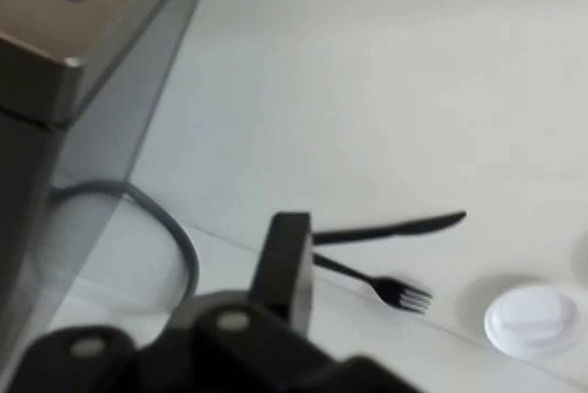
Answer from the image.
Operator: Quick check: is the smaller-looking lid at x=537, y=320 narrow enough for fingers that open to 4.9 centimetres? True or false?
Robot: false
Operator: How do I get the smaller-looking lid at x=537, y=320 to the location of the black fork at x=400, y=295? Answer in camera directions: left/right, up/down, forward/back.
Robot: 12.4 centimetres left, then 2.4 centimetres up, then 0.8 centimetres back
